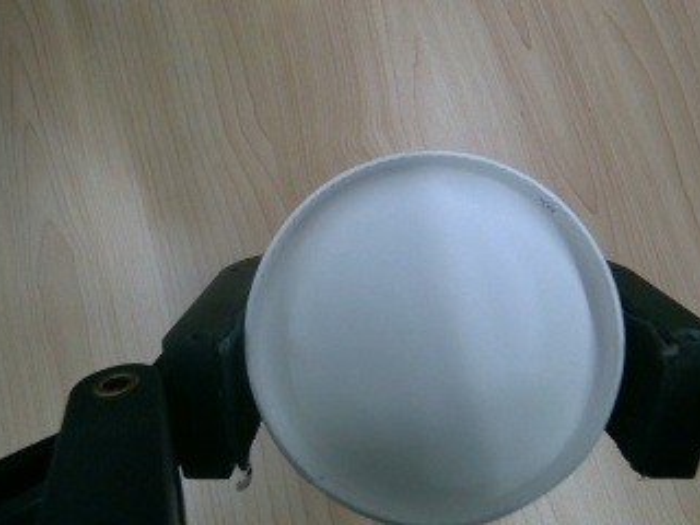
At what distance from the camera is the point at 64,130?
27.9 centimetres

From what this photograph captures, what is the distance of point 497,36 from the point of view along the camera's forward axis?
25.9 cm

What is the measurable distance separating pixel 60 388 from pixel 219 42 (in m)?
0.21

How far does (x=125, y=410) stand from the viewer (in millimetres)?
62

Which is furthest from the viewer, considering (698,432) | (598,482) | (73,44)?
(73,44)

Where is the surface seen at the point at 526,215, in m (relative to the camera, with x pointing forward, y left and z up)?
(0.074, -0.028, 0.007)

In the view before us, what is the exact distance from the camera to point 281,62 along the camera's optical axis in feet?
0.89

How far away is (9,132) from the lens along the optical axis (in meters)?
0.28

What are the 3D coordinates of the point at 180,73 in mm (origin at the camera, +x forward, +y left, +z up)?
(276, 96, 108)

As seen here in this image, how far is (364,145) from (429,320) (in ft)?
0.65

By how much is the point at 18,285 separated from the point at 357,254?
0.27 metres

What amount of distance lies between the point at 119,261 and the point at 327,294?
224 millimetres

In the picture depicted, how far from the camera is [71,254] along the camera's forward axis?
268mm

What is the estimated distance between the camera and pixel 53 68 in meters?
0.28

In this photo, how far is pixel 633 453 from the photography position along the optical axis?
0.07 meters

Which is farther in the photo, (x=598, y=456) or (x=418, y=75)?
(x=418, y=75)

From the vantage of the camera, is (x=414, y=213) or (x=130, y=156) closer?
(x=414, y=213)

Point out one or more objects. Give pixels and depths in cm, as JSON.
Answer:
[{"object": "round white top cup", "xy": [434, 329], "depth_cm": 7.4}]
